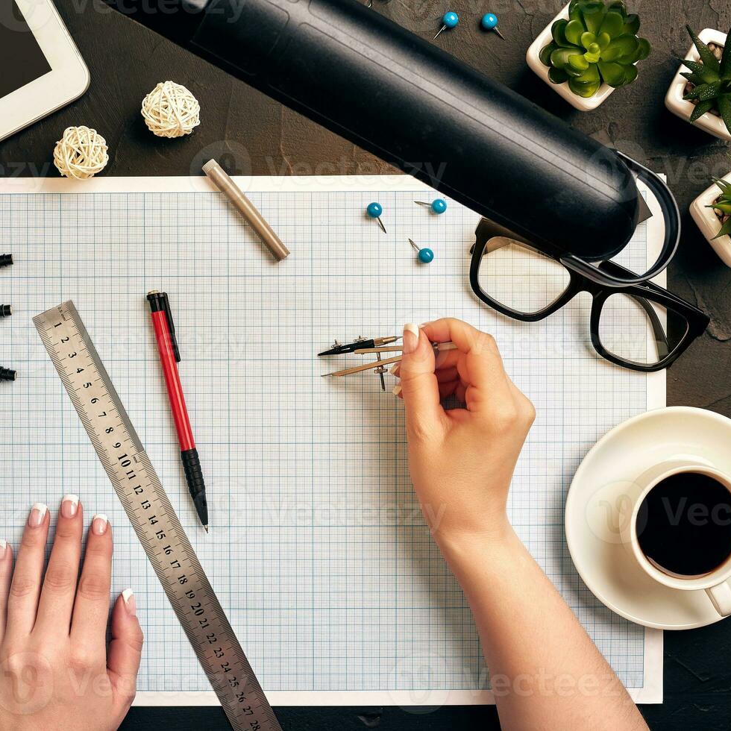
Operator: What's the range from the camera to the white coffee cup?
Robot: Approximately 486 mm.
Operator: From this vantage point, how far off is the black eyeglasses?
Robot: About 547 mm from the camera.
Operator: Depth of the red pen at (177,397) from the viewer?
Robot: It's 541 mm away.
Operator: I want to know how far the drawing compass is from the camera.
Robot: Roughly 521 mm from the viewpoint.
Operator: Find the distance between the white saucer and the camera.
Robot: About 527 mm.
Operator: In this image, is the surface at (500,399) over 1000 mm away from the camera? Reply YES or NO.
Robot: NO
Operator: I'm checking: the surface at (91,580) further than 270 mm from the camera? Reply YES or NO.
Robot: YES
